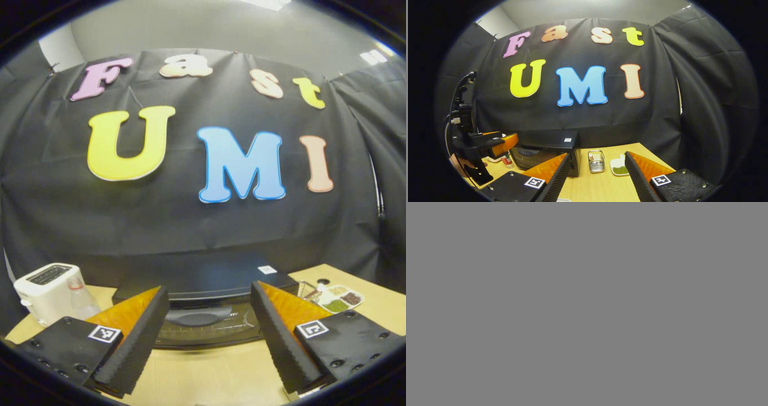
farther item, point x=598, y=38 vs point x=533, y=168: point x=598, y=38
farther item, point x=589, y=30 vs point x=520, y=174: point x=589, y=30
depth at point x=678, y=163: 53.4 cm
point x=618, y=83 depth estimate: 72.4 cm
